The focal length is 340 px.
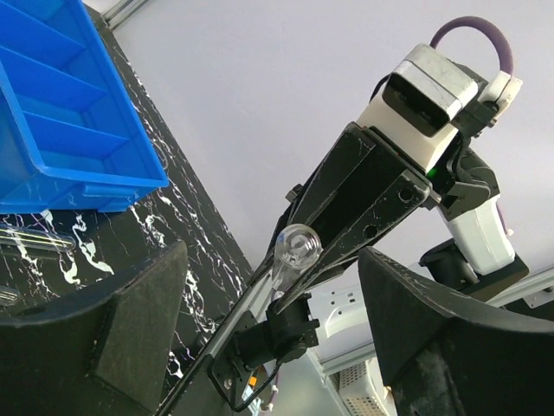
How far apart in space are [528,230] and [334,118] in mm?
495

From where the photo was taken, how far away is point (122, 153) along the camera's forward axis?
0.49 m

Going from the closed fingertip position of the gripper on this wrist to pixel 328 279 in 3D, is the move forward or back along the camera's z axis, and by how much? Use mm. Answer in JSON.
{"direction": "forward", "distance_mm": 114}

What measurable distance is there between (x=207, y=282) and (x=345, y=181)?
1.437ft

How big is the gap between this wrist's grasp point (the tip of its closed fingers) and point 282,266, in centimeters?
5.3

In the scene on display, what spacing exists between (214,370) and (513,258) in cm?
44.5

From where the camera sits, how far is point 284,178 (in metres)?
0.82

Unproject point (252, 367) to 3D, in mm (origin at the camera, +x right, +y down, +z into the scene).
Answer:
(-42, 252, 544)

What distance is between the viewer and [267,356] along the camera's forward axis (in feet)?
1.75

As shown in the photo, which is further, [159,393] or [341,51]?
[341,51]

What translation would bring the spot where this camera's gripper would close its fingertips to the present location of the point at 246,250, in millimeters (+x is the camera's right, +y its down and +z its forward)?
(-80, 83, 719)

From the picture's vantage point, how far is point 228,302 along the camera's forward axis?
62.7 cm

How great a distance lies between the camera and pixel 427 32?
71.2cm

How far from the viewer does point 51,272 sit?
34.7 cm

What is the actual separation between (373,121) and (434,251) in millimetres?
375

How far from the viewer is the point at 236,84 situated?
80.3 cm

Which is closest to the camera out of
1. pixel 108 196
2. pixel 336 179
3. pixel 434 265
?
pixel 336 179

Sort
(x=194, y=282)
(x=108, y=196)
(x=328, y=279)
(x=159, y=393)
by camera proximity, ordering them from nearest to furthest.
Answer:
(x=159, y=393) → (x=328, y=279) → (x=108, y=196) → (x=194, y=282)

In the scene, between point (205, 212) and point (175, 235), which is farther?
point (205, 212)

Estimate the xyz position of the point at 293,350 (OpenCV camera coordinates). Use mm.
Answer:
(23, 205, 496)

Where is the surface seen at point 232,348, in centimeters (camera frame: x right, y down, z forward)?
(-7.4, 22.1, 54.1)

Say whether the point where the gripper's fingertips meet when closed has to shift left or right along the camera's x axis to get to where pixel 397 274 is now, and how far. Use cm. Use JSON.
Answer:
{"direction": "right", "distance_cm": 4.0}

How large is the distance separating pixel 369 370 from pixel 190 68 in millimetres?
891

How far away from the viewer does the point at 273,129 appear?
806 mm

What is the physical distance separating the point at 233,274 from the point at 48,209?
0.39 meters

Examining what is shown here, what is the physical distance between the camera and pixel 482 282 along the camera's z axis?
470mm

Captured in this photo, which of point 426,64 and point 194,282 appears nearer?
point 426,64
